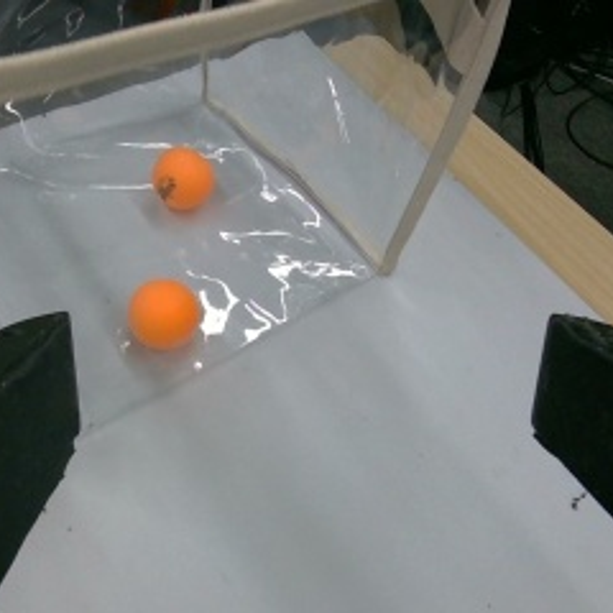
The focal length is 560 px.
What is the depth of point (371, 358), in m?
0.341
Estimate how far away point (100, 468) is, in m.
0.289
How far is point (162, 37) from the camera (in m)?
0.139
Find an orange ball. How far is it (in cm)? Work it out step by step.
Pixel: (182, 174)
Edges: (162, 158), (205, 201)
Apparent size = sqrt((205 - 162)^2 + (201 - 158)^2) = 61 px
True size ≈ 4.0 cm
Depth = focal length * true size / apparent size = 560 * 4.0 / 61 = 36.7 cm
